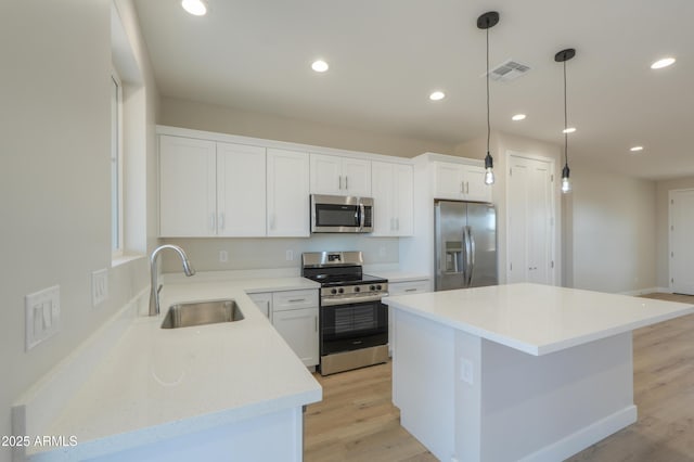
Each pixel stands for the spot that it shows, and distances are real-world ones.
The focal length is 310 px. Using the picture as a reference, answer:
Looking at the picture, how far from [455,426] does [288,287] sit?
174cm

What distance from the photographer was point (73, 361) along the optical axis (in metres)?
0.86

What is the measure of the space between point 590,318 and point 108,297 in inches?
89.7

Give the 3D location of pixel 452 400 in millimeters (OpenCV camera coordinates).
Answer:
(589, 945, 1717)

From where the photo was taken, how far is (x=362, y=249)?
3.88m

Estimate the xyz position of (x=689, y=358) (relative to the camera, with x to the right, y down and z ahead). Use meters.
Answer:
(3.81, 1.42, 3.43)

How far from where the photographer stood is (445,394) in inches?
69.8

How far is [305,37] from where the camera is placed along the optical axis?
212cm

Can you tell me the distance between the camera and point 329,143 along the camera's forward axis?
12.5 feet

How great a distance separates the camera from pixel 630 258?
6922 mm

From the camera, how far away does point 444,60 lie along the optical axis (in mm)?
2406

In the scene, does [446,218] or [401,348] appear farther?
[446,218]

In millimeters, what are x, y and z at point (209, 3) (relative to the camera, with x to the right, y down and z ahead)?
(-807, -1336, 1812)

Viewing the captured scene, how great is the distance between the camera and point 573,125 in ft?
12.5

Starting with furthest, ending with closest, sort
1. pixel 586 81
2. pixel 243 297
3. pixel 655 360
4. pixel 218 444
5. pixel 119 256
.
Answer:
pixel 655 360
pixel 586 81
pixel 243 297
pixel 119 256
pixel 218 444

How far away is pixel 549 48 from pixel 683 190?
25.4 ft

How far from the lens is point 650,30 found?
205cm

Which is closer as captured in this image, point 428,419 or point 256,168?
point 428,419

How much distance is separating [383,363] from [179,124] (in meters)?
3.21

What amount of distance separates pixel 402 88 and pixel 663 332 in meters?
5.01

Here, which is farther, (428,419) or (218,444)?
(428,419)

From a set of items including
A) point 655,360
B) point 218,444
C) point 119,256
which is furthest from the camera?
point 655,360

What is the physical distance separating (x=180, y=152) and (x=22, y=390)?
2.49 meters
